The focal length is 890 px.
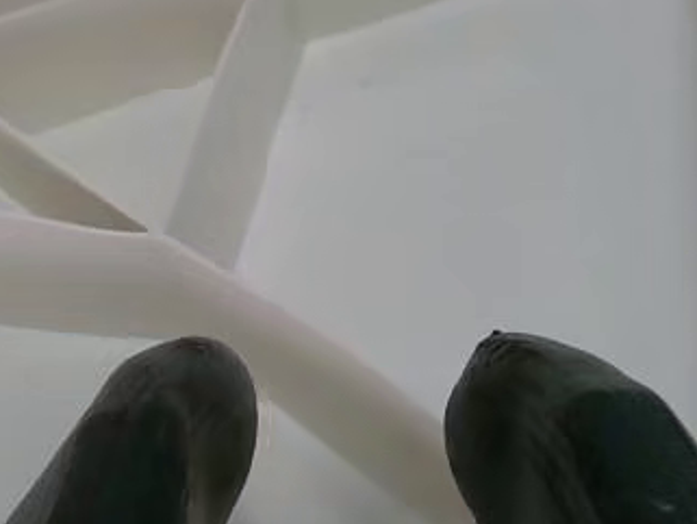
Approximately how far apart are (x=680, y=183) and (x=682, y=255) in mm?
18

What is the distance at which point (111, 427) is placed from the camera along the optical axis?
0.237 feet

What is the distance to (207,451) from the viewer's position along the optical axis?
3.19 inches

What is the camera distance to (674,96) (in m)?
0.186

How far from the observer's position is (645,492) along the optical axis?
0.068 meters

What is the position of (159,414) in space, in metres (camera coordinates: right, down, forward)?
(-0.016, 0.013, 0.075)

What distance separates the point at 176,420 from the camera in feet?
0.247

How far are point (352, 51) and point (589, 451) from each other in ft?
0.481

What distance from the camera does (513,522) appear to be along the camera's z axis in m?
0.077

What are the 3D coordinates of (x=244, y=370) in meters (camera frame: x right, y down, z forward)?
(-0.012, 0.012, 0.100)

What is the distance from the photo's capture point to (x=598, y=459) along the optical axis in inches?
2.75

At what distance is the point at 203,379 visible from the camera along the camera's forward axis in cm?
8.5

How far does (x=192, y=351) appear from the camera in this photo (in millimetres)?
88

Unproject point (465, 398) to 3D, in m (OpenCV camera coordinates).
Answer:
(0.013, 0.015, 0.097)

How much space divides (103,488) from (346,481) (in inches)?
2.60
